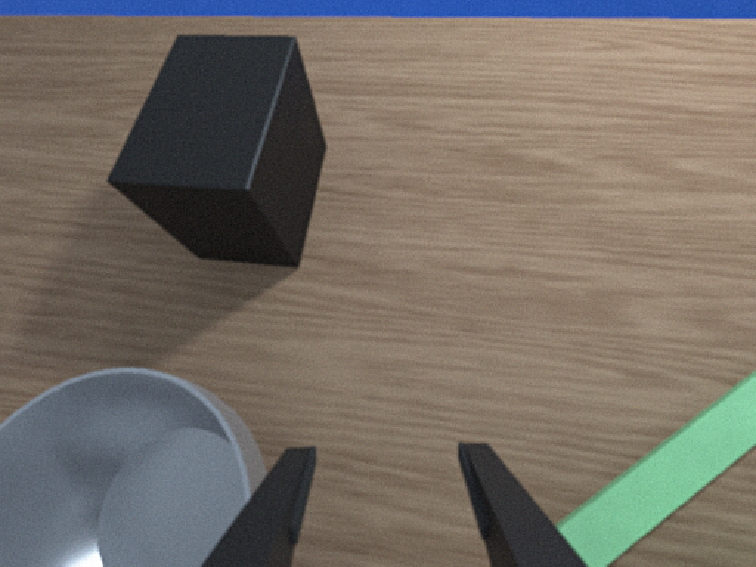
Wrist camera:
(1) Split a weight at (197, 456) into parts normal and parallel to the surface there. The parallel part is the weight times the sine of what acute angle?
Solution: 0°
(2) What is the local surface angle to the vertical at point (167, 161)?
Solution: 90°
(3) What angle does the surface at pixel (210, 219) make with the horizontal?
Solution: 90°
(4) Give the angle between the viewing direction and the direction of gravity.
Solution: 23°
